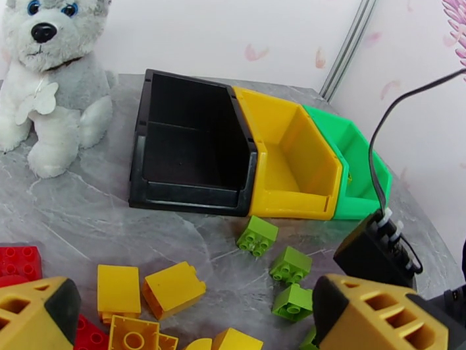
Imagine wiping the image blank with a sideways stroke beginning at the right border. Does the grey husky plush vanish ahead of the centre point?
no
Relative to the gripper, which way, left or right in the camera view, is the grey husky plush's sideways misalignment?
left
